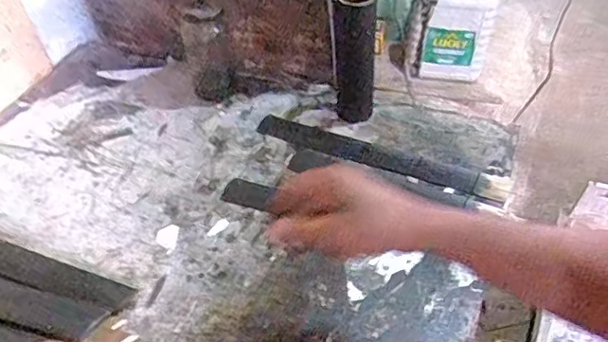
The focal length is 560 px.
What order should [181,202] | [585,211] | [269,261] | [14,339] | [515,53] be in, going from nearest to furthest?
[14,339] → [269,261] → [181,202] → [585,211] → [515,53]

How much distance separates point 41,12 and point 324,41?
18.42 inches

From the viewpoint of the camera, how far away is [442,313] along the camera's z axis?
0.571 m

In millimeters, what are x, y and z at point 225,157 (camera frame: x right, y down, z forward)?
(-106, -17, 782)

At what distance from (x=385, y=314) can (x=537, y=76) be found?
1.006 m

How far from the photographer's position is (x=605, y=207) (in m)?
1.047

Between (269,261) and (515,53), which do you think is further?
(515,53)

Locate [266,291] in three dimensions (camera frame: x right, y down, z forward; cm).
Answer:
(-4.0, 13.3, 61.0)

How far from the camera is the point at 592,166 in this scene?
1231 mm

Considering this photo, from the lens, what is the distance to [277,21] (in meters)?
0.845

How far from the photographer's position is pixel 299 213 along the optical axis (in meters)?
0.473

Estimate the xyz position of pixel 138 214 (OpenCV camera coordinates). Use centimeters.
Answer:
(-20.3, 5.5, 71.0)

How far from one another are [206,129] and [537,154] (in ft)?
2.589

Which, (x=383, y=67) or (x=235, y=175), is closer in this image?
(x=235, y=175)

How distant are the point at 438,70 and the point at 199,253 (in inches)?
30.86

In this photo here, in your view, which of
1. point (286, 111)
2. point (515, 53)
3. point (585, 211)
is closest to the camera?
point (286, 111)

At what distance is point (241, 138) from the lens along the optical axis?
804 mm

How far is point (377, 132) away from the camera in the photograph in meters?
0.804

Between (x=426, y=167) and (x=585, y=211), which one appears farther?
(x=585, y=211)

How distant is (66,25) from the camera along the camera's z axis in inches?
38.88

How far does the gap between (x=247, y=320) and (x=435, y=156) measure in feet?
1.118

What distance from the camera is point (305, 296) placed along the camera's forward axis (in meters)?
0.602

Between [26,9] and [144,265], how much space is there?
498 mm
